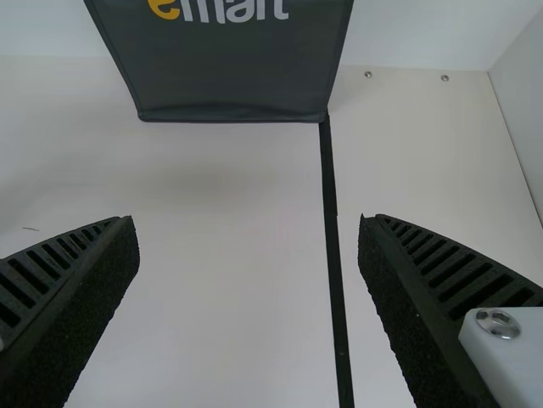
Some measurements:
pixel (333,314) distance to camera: 41 centimetres.
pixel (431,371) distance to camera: 7 centimetres.
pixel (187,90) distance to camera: 47 centimetres.
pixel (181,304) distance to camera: 41 centimetres.
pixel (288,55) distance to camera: 41 centimetres.
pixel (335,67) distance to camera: 44 centimetres.
